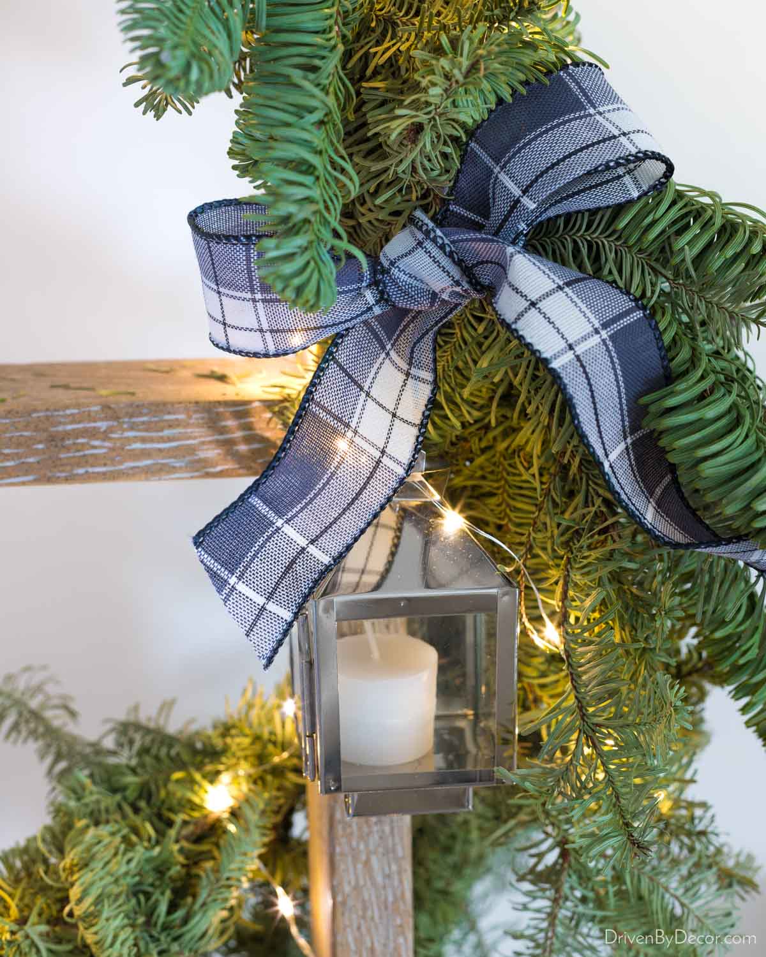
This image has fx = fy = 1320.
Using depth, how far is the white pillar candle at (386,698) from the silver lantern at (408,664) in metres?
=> 0.018
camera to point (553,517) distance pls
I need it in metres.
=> 0.534
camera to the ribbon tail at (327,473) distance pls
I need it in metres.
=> 0.520
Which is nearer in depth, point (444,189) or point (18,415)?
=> point (444,189)
